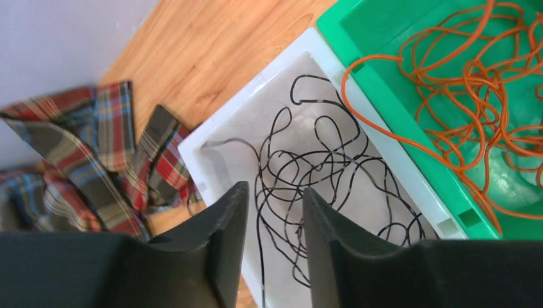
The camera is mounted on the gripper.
Need depth of the surface at x=440, y=81 from the camera. Measure in inches. Number only.

6.7

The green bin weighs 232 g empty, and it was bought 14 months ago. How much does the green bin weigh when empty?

232 g

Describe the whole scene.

Two bins sit side by side on a wooden surface, a white one with tangled dark cords and a green one with tangled orange cords. A crumpled plaid cloth lies to the left, and the dark fingers of a gripper come in from the bottom. One orange strand hangs over the edge of the green bin into the white one.

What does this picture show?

A gripper reaches over a white bin of dark cords, next to a green bin of orange cords and a plaid cloth on a wooden surface.

Please report the distance between the lens and the surface at x=74, y=216. Measure in inches. Number only.

11.6

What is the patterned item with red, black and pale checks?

It is a piece of plaid fabric.

depth from camera for the white bin at x=261, y=85
Measure in inches. Number only.

6.5

